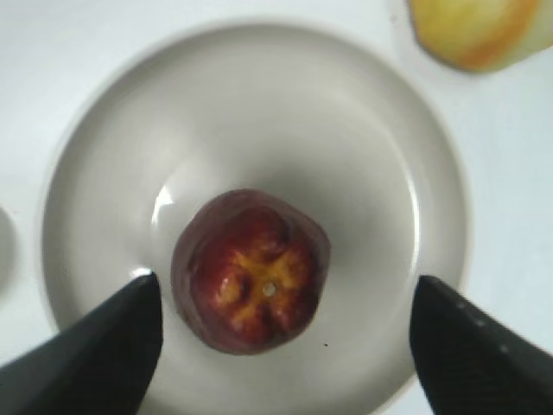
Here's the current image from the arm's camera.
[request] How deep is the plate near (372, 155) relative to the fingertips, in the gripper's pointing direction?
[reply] About 16.4 centimetres.
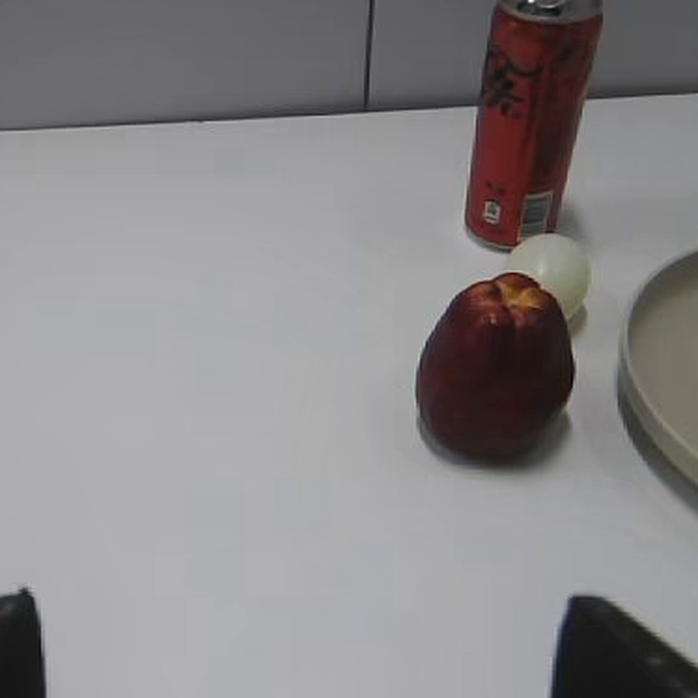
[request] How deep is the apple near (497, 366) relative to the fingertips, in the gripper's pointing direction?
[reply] About 30.0 centimetres.
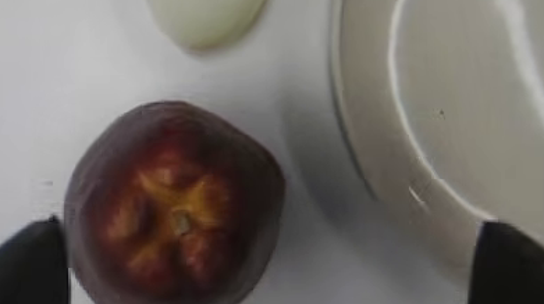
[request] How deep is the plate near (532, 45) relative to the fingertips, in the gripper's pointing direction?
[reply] About 13.6 centimetres.
